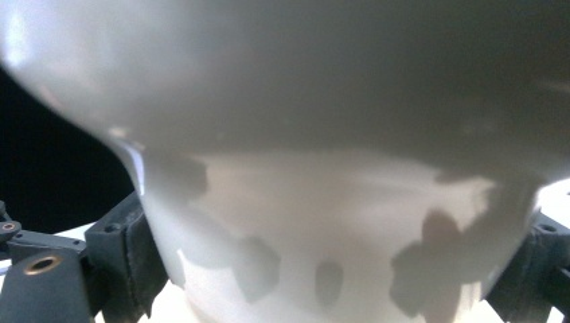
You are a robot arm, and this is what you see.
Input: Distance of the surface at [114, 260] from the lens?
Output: 6.3 cm
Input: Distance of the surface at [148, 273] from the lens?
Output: 7.0 cm
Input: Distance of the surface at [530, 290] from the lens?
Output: 6.7 cm
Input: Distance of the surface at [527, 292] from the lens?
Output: 6.7 cm
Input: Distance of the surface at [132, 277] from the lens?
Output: 6.5 cm
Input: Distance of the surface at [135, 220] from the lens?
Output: 6.7 cm
